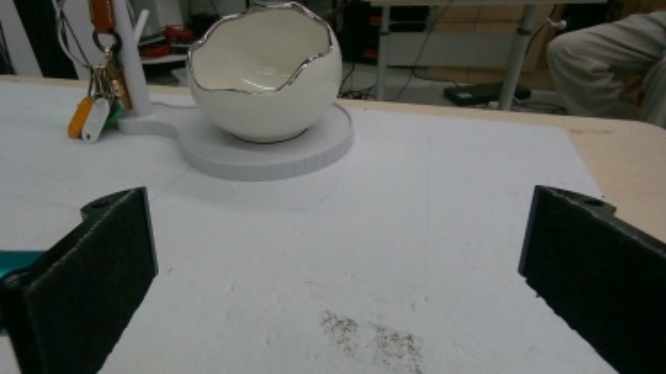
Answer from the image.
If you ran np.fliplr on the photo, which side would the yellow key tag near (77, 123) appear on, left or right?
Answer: Right
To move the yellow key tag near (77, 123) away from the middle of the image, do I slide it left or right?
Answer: Left
